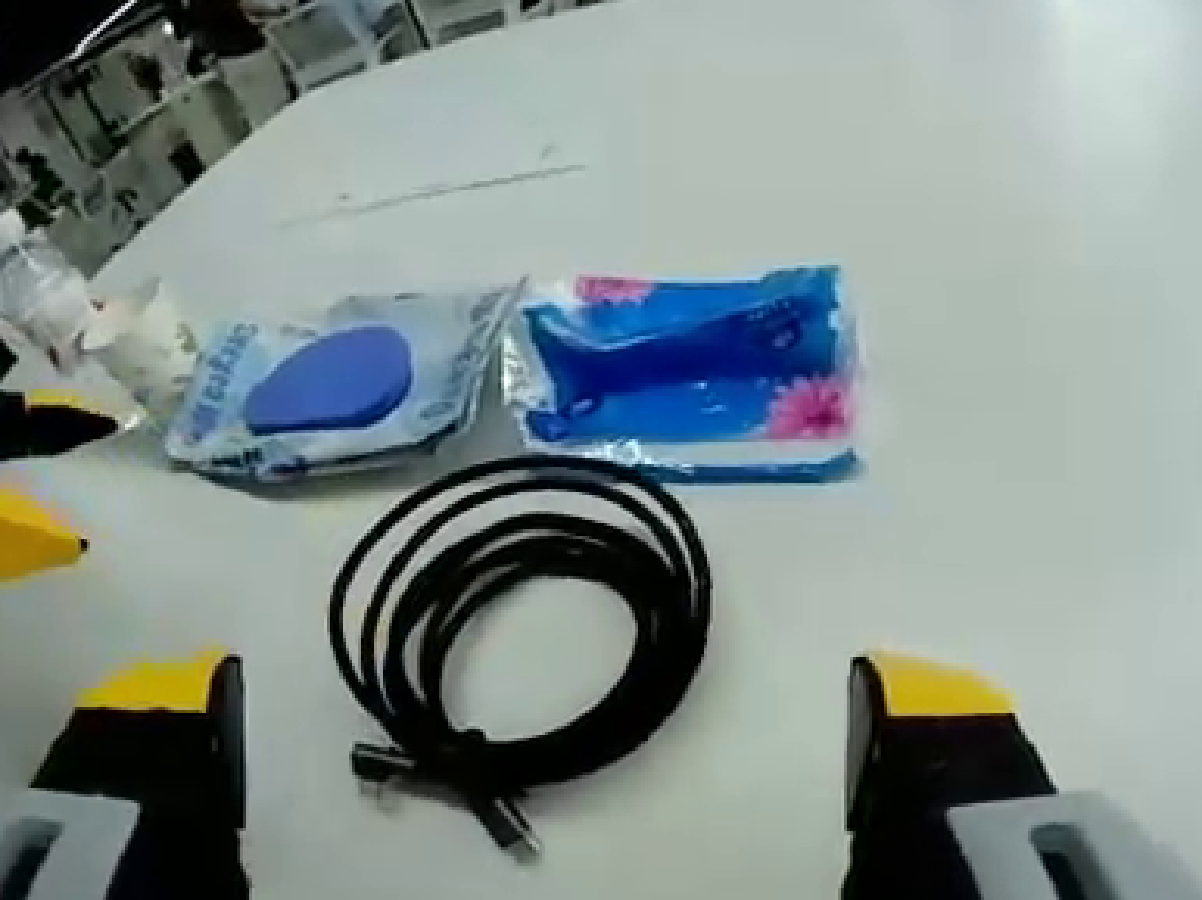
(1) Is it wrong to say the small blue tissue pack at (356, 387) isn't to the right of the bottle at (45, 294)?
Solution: Yes.
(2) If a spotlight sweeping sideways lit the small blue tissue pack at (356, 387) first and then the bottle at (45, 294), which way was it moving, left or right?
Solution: Left.
